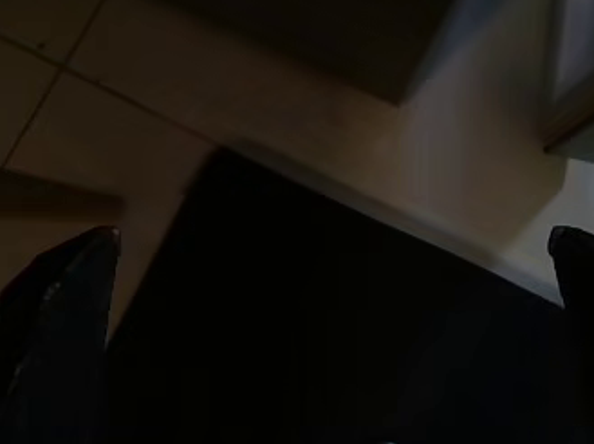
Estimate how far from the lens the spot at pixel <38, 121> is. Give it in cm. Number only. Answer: 72.7
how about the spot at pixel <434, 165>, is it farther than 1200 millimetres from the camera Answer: no
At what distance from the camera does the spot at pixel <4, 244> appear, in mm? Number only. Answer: 700
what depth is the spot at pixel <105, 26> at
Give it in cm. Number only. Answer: 74.5
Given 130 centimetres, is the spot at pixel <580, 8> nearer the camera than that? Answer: yes
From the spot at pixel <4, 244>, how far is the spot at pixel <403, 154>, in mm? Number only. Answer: 399
